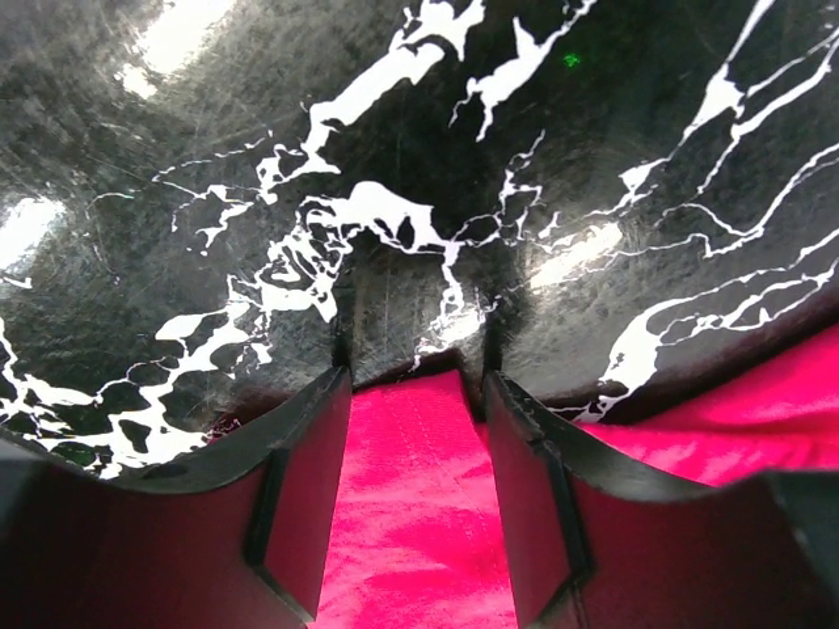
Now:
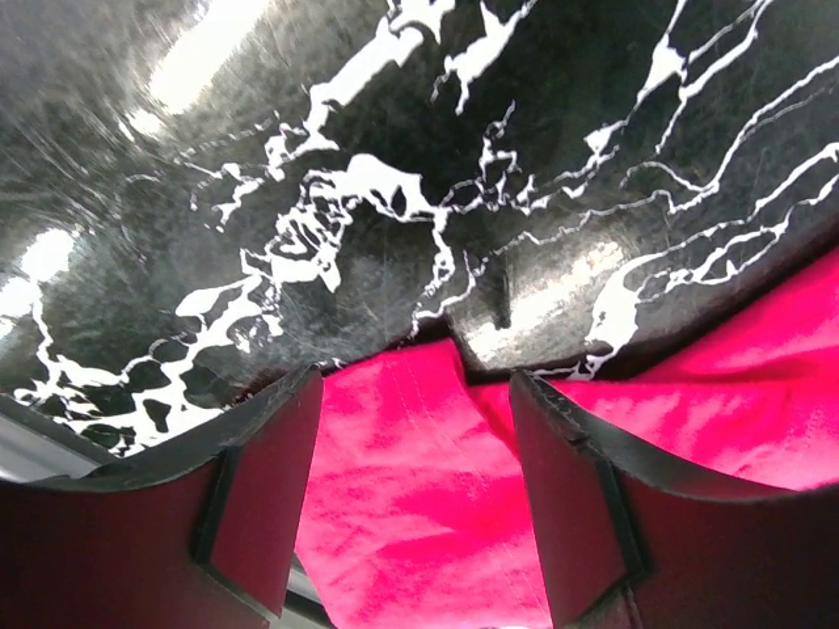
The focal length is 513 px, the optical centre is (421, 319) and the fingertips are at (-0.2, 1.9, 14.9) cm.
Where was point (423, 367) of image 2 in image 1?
[426, 401]
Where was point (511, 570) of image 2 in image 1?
[507, 612]
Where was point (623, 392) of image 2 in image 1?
[637, 438]
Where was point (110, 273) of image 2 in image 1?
[81, 293]
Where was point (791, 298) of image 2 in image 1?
[827, 351]
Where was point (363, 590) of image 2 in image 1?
[351, 616]
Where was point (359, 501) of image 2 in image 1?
[349, 533]
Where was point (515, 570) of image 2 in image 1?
[510, 612]
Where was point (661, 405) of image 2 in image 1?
[676, 453]
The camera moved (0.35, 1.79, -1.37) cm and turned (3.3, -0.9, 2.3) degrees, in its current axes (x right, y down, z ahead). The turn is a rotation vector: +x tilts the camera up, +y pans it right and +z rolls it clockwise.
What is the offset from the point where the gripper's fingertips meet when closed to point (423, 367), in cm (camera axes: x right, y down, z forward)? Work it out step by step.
Match in image 1: (426, 401)
Lens distortion: small
Without the rotation = (426, 401) rotated by (-3.3, 0.9, -2.3) degrees = (438, 431)
Shift in y = 431 - 367 = 64 px
Pixels from centre = 431 - 319 = 112 px
Depth = (focal length × move down - pixels from centre × move ahead) / shift = (513 × 1.79 - 112 × (-1.37)) / 64 = (918.27 - (-153.44)) / 64 = 1071.71 / 64 = 16.7 cm
Right of the camera = (x - centre x) × depth / focal length = (423 - 421) × 16.7 / 513 = 0.1 cm
Down from the camera = (y - centre y) × depth / focal length = (367 - 319) × 16.7 / 513 = 1.6 cm
Offset = (right, down, depth) - fingertips = (0.1, 1.6, 16.7) - (-0.2, 1.9, 14.9) = (0.3, -0.3, 1.8) cm
Between the fingers? maybe
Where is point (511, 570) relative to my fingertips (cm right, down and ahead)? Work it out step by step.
Match in image 1: (507, 612)
Lens distortion: small
Without the rotation = (507, 612) rotated by (-3.3, 0.9, -2.3) degrees = (531, 649)
Shift in y = 649 - 570 = 79 px
Pixels from centre = 649 - 319 = 330 px
Depth = (focal length × move down - pixels from centre × move ahead) / shift = (513 × 1.79 - 330 × (-1.37)) / 79 = (918.27 - (-452.1)) / 79 = 1370.37 / 79 = 17.3 cm
Right of the camera ≈ 3.1 cm
Down from the camera ≈ 8.6 cm
Offset = (right, down, depth) - fingertips = (3.1, 8.6, 17.3) - (-0.2, 1.9, 14.9) = (3.3, 6.7, 2.4) cm
Between the fingers? no
